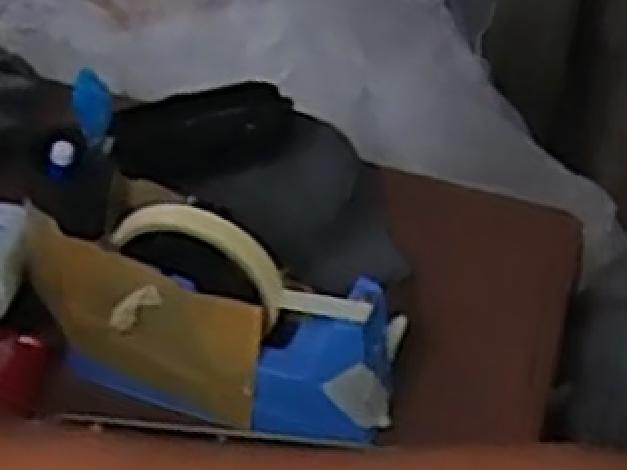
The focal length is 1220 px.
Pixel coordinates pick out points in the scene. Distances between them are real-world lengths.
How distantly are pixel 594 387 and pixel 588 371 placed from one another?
0.46 inches

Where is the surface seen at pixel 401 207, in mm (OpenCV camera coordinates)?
(52, -16, 716)

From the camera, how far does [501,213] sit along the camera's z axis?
712 millimetres

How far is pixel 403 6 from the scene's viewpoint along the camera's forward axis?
99.7 centimetres

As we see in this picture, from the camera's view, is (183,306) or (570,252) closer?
(183,306)

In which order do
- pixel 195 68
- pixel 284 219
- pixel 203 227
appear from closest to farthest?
pixel 203 227
pixel 284 219
pixel 195 68

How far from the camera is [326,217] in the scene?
2.264 feet

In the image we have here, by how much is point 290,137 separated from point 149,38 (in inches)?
10.31

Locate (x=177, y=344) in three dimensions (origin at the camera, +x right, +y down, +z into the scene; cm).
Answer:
(-6.4, 5.2, 58.4)

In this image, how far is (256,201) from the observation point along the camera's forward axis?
0.675 m

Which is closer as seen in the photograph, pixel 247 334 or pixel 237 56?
pixel 247 334

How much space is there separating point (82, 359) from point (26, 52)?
35.3 centimetres

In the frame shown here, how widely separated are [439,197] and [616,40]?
2.242 ft

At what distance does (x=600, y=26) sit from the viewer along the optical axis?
1.325 metres

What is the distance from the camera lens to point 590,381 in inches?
28.16

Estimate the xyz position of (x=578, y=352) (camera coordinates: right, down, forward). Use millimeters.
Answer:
(160, 71, 732)

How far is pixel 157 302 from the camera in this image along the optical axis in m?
0.575

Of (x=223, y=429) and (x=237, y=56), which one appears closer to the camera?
(x=223, y=429)

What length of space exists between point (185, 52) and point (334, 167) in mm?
229

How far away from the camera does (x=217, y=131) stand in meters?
0.678

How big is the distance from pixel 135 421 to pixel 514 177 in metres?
0.401

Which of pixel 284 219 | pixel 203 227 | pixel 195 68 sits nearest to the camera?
pixel 203 227

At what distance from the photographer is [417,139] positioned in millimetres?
883
